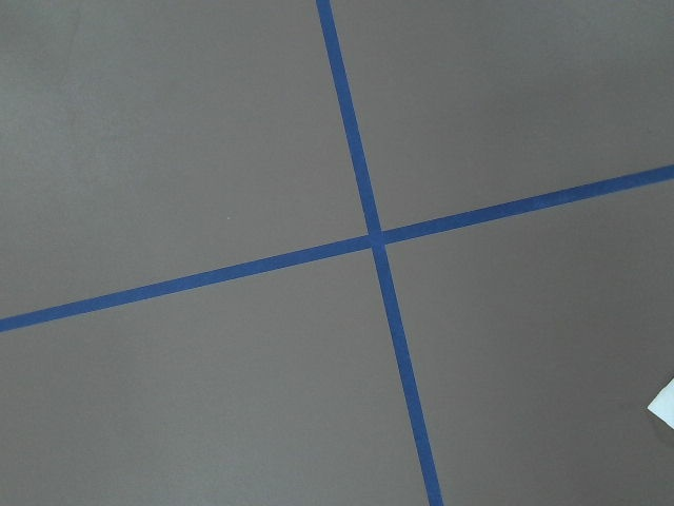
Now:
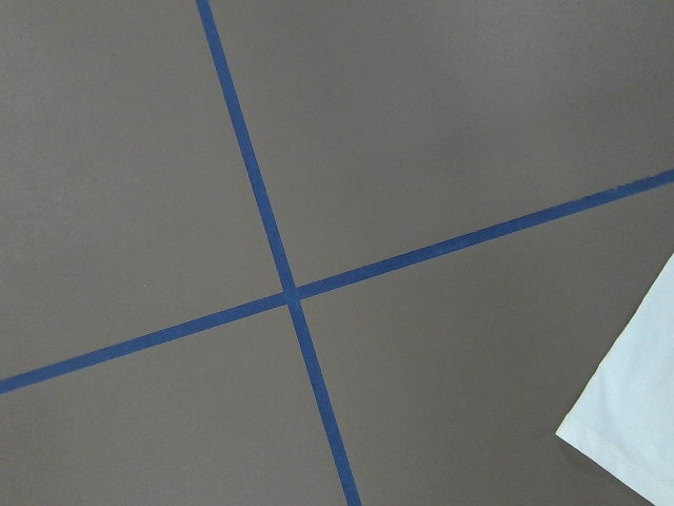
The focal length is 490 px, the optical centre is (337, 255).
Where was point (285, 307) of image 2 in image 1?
[369, 250]
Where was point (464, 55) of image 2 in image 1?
out of view
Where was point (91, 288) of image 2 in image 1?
[174, 216]
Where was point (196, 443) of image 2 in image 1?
[270, 379]
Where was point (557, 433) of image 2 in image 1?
[649, 408]
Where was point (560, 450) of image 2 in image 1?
[651, 426]
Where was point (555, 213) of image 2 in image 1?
[673, 172]
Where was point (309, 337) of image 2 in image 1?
[391, 284]
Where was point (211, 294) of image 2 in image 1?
[293, 231]
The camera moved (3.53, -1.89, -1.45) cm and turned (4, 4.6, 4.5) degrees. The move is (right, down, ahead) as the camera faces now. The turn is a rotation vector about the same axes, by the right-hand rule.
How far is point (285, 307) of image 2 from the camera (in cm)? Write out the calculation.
Same point in image 1: (369, 250)
Lens distortion: small
With the camera's turn undone = (369, 250) rotated by (-4, -4.6, -4.5) degrees = (331, 283)
Parallax in x = 331 - 285 = 46 px
Pixels from centre = 331 - 337 = -6 px
Depth = (focal length * move right - pixels from centre * move ahead) / parallax = (490 * 3.53 - (-6) * (-1.45)) / 46 = (1729.7 - 8.7) / 46 = 1721 / 46 = 37.4 cm
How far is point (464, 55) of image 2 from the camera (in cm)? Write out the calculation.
Same point in image 1: out of view, so can't triangulate
Depth by eye ~ 39.7 cm
